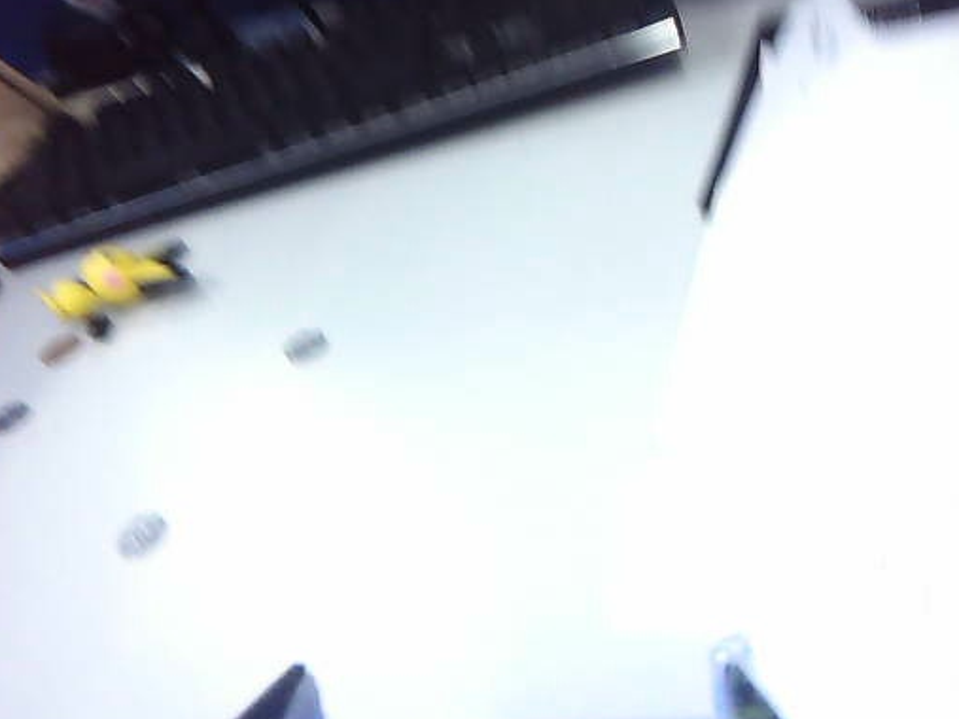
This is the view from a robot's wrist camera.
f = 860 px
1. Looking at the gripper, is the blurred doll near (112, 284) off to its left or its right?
Left.
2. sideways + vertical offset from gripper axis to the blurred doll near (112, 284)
Left by 24.4 cm, then down by 12.4 cm.
